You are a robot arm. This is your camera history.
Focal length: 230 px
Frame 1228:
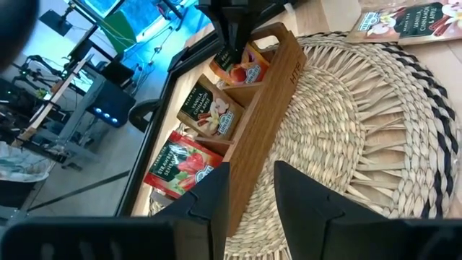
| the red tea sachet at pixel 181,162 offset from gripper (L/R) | 6.9cm to the left |
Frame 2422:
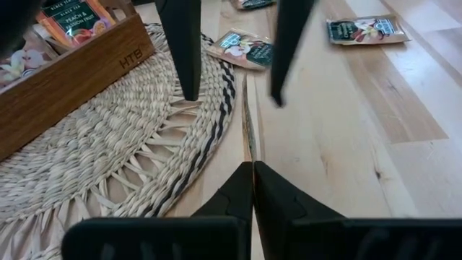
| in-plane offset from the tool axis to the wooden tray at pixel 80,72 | 16.7cm to the left / 3.2cm up |
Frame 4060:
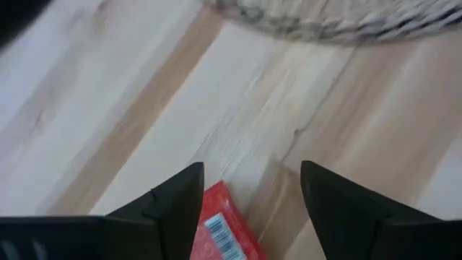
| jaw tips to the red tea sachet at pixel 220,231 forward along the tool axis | 1.6cm |
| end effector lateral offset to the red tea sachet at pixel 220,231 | 1.7cm to the left |
